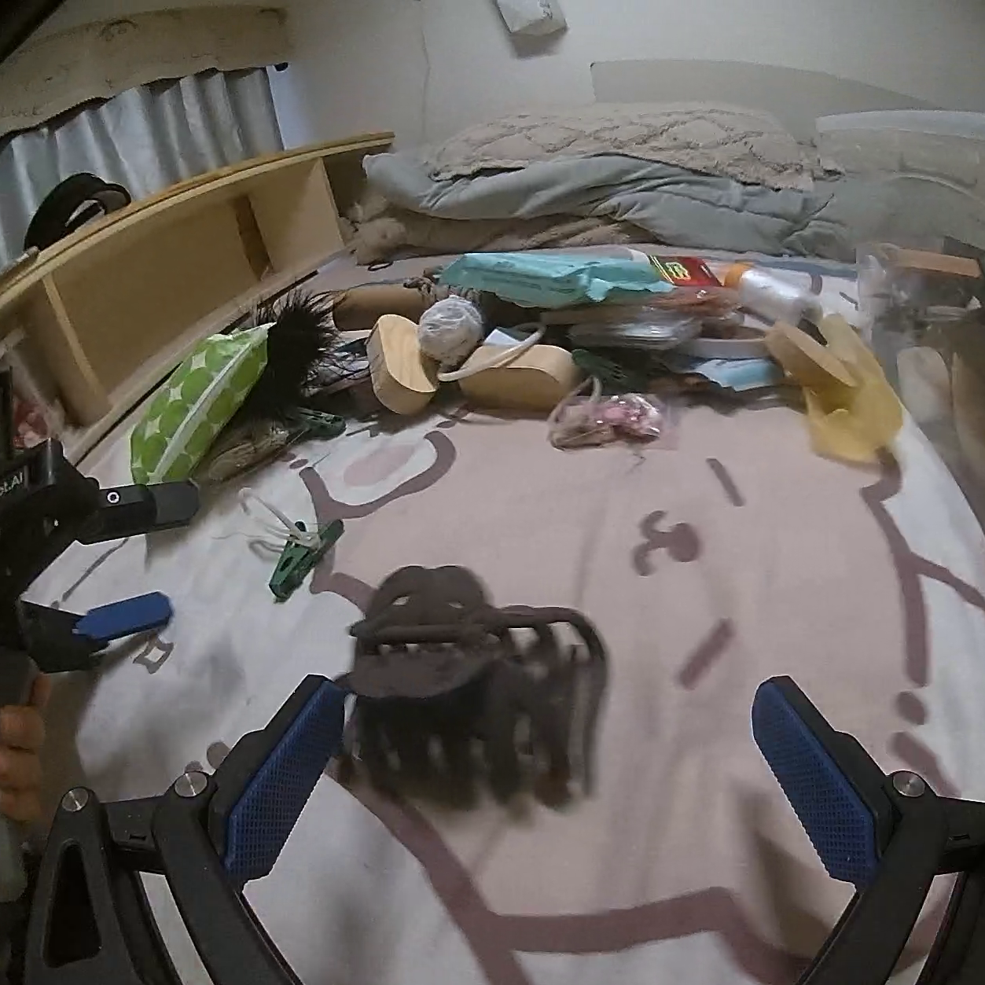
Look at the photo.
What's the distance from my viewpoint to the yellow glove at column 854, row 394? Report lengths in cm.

23.9 cm.

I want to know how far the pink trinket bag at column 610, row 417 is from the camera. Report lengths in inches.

10.5 in.

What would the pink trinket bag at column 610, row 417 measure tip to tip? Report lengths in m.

0.065 m.

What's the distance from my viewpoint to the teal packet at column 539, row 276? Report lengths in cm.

27.1 cm.

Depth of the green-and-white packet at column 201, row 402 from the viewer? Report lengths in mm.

241 mm.

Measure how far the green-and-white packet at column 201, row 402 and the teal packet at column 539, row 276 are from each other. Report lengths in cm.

23.0 cm.

